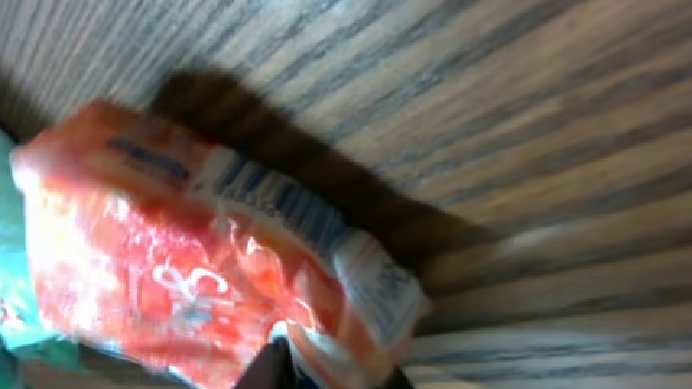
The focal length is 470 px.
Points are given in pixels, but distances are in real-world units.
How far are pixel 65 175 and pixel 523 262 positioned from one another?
7.6cm

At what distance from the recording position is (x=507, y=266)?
0.077 metres

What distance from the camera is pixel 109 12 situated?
0.085 m

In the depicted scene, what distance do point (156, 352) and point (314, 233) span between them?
0.045 m

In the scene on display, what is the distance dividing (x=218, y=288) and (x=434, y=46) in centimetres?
4.9

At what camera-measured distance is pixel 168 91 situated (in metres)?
0.090

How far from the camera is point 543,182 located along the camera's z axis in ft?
0.218

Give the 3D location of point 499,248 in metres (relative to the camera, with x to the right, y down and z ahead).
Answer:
(0.024, 0.009, 0.076)

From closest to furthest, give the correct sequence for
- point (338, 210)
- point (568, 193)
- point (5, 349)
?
point (568, 193) < point (338, 210) < point (5, 349)

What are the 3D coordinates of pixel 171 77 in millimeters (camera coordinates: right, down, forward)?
(-33, -22, 87)

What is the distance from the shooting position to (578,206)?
0.217 feet

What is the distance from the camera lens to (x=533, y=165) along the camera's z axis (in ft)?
0.215

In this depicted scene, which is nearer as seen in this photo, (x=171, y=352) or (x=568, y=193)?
(x=568, y=193)

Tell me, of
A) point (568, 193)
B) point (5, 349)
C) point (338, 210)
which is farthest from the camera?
point (5, 349)

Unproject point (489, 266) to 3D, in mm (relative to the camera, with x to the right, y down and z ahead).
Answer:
(24, 12, 79)

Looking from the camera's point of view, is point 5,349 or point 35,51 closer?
point 35,51

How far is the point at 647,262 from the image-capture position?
6.6 centimetres

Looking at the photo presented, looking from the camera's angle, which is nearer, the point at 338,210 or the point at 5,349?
the point at 338,210

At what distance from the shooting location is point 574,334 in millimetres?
79

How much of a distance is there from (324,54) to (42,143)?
0.051m

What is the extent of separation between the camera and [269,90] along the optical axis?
7.9 centimetres

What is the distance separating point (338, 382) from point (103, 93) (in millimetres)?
78

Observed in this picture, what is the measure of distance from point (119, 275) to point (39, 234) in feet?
0.060
